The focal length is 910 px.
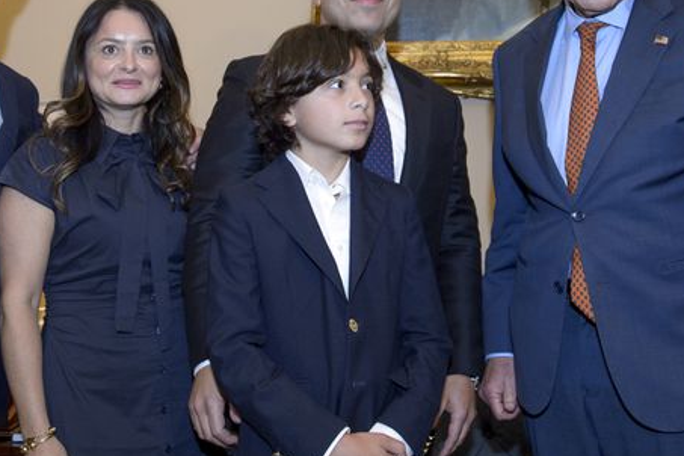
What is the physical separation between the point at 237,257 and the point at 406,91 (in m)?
0.70

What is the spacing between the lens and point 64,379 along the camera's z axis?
1911mm

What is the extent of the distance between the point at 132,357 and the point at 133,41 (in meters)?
0.71

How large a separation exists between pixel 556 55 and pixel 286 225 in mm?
734

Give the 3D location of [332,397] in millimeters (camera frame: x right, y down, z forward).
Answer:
(-19, 327, 1770)

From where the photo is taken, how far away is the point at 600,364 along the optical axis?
71.9 inches

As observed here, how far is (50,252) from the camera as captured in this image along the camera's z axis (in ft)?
6.43

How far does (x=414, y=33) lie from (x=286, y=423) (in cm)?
191

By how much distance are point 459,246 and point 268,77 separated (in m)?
0.66

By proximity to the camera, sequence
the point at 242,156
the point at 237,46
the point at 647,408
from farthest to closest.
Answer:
1. the point at 237,46
2. the point at 242,156
3. the point at 647,408

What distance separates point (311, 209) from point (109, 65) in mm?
597

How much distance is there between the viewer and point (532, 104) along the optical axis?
77.1 inches

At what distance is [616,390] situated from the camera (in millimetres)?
1776

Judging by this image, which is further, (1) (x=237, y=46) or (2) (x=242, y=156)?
(1) (x=237, y=46)

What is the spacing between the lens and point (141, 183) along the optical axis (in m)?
2.05

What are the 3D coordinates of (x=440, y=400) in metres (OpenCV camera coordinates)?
(0.20, 0.35, 1.88)

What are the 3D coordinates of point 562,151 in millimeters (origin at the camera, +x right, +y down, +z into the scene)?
(457, -160, 1903)

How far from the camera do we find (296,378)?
5.80 feet

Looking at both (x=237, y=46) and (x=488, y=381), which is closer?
(x=488, y=381)

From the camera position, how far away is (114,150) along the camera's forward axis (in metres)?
2.05

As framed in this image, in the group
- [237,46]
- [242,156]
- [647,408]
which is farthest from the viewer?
[237,46]

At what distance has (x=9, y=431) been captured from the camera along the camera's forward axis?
8.37 feet
